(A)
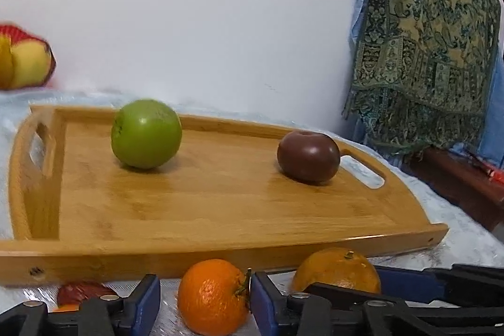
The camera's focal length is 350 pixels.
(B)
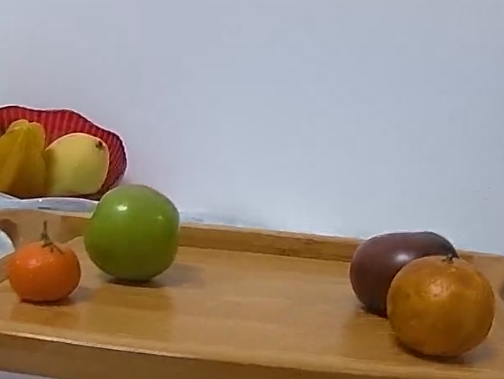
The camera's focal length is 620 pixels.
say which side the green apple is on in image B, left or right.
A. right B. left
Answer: B. left
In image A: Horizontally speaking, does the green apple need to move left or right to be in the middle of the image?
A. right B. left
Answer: A. right
